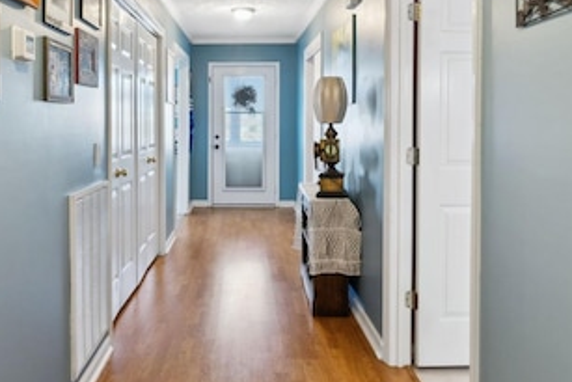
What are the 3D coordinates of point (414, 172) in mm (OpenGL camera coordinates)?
(619, 109, -2626)

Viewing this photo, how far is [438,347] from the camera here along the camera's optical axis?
276 centimetres

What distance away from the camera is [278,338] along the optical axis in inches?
120

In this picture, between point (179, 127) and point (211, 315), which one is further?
point (179, 127)

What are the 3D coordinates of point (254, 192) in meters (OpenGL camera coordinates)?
(-0.49, 0.01, -7.28)

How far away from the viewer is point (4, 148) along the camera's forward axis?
4.76ft

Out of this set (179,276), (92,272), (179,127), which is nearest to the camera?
(92,272)

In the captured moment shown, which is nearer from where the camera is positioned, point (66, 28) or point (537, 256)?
point (537, 256)

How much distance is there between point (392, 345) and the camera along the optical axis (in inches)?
108

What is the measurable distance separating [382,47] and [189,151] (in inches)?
182

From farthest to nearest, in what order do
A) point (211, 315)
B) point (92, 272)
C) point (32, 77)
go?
point (211, 315), point (92, 272), point (32, 77)

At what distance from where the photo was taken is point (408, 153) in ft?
8.54

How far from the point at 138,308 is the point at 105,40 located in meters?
1.79

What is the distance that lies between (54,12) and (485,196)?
1.62 meters

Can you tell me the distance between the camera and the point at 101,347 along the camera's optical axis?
259cm

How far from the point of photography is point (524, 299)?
4.76ft

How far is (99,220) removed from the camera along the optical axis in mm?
2440

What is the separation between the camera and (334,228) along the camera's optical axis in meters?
3.28

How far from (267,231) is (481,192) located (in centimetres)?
422

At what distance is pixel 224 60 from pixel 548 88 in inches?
241

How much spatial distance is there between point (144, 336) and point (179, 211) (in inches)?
143

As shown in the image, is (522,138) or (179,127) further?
(179,127)

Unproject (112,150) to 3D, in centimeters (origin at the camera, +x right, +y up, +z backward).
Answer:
(-97, 23, -272)
